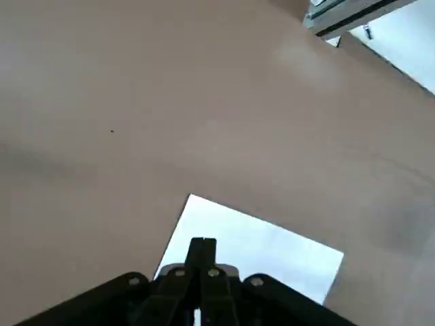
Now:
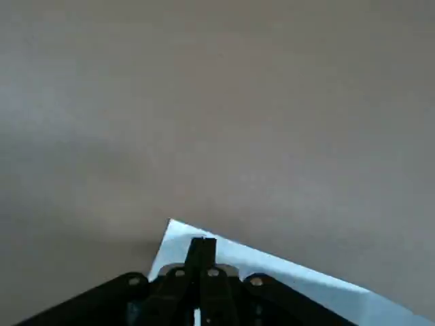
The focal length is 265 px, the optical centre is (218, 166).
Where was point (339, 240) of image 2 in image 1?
[263, 206]
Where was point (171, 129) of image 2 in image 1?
[195, 157]
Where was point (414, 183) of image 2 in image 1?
[301, 182]
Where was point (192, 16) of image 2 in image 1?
[207, 105]
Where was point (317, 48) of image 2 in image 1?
[263, 119]
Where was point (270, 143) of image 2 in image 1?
[237, 164]
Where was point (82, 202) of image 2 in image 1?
[158, 188]
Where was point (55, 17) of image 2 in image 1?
[147, 107]
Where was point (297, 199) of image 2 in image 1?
[247, 188]
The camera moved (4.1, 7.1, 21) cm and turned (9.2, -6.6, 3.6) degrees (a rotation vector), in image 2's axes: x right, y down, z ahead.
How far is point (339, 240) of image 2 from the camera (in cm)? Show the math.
Match in image 1: (263, 206)
Lens distortion: small
Corrected for the turn = (263, 206) rotated by (-9.2, 6.6, -3.6) degrees = (302, 249)
Disparity in x = 302 − 339 = -37 px
Pixels from centre = 302 − 218 = 84 px
Depth = (focal length × move right − pixels from centre × move ahead) / disparity = (265 × 4.1 − 84 × 21) / (-37) = (1086.5 − 1764) / (-37) = -677.5 / (-37) = 18.3 cm
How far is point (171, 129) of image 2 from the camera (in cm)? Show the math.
Match in image 1: (195, 157)
Lens distortion: small
Corrected for the turn = (195, 157) rotated by (-9.2, 6.6, -3.6) degrees = (226, 200)
Disparity in y = 200 − 129 = 71 px
Pixels from centre = 200 − 166 = 34 px
Depth = (focal length × move down − pixels from centre × move ahead) / disparity = (265 × 7.1 − 34 × 21) / 71 = (1881.5 − 714) / 71 = 1167.5 / 71 = 16.4 cm
